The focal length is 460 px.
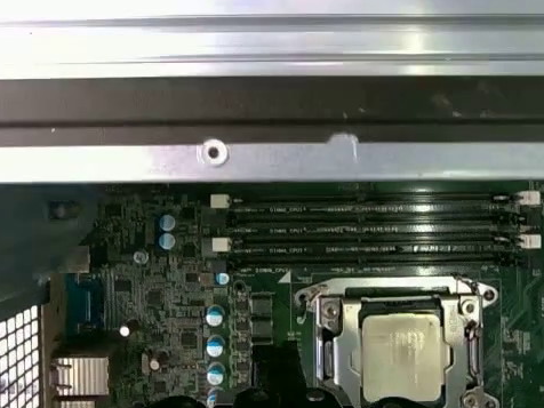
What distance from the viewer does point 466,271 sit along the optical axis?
235 millimetres

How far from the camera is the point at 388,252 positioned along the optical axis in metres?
0.23

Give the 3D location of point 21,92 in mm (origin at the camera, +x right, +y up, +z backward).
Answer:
(-44, 20, -76)

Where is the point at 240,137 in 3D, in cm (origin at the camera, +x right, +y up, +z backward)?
(-0.6, 1.2, -7.9)

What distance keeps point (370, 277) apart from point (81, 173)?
0.18m

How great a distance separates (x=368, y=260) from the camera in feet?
0.75

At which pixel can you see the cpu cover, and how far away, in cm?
[337, 359], 22.6 cm

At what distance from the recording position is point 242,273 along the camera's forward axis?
228mm

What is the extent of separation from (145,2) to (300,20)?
0.287ft

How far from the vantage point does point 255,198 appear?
0.23 m

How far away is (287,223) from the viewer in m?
0.23

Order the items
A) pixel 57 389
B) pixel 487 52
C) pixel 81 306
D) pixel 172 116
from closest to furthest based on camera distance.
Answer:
pixel 172 116
pixel 57 389
pixel 81 306
pixel 487 52

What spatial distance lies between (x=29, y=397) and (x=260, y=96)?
16.9 cm

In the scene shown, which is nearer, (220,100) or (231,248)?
(220,100)

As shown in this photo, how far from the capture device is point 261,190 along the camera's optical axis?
0.23 metres

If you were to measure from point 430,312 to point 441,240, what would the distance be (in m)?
0.04

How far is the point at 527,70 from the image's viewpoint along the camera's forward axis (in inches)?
10.60
